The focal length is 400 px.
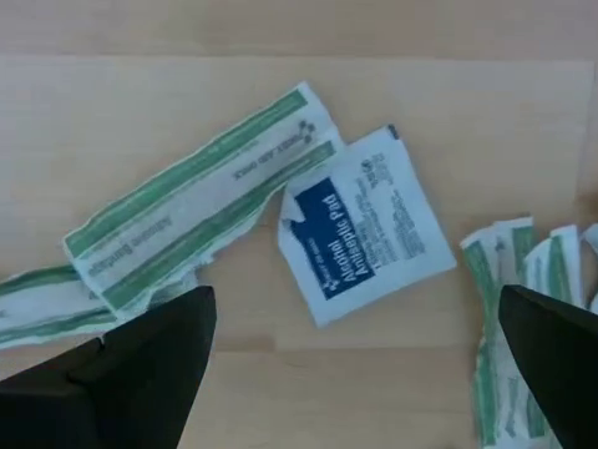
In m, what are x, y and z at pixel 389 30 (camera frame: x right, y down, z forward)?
(0.026, -0.056, 0.115)

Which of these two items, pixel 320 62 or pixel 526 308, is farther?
pixel 320 62

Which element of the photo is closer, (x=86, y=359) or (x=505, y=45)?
(x=86, y=359)

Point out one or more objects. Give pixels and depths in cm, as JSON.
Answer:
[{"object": "white-and-blue sachet", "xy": [364, 225], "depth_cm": 12.6}]

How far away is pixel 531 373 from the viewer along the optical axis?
0.295 ft

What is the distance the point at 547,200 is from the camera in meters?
0.127

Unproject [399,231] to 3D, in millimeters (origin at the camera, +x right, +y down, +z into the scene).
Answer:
(32, 2, 126)

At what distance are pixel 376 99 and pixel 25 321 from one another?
12.6 cm

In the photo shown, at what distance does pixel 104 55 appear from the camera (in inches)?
4.51

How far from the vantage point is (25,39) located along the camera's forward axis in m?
0.113

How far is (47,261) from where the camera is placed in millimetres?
127

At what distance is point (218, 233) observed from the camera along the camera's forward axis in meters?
0.124

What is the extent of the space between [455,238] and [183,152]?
0.293ft

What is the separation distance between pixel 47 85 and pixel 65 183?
2.8 cm

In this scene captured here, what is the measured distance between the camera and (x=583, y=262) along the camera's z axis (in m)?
0.130

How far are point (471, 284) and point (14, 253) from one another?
0.478 ft

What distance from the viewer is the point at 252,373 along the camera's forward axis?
0.456 feet

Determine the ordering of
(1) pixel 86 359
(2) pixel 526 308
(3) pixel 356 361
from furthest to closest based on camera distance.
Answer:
(3) pixel 356 361, (2) pixel 526 308, (1) pixel 86 359
